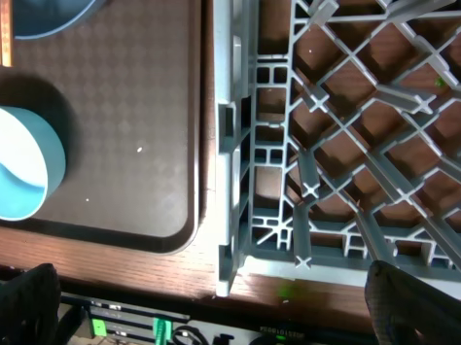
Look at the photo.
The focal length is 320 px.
With the gripper at the image centre, which of its sides is less likely to bump the light-blue cup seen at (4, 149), right or left?
a: left
b: right
-> b
Measuring the gap starting at the light-blue cup and ending at the gripper, which direction would the ruler point, from the camera's view, left or right?
a: left
b: right
-> b
